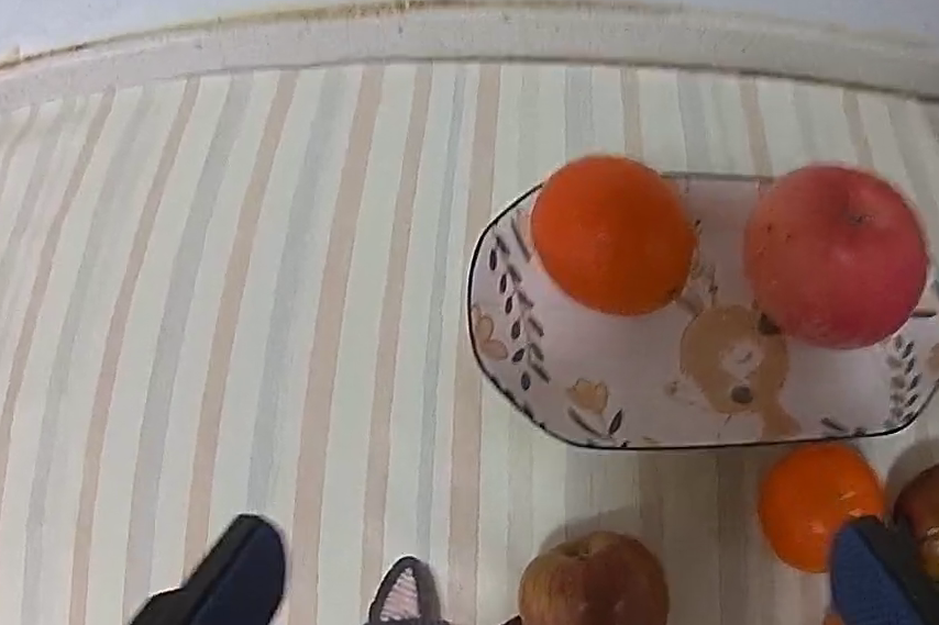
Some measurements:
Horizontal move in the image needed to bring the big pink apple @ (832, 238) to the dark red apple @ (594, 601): left.
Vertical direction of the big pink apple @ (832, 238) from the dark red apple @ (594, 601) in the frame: up
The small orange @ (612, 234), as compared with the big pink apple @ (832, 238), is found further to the left in the image.
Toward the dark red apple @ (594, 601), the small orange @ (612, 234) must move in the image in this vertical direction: down.
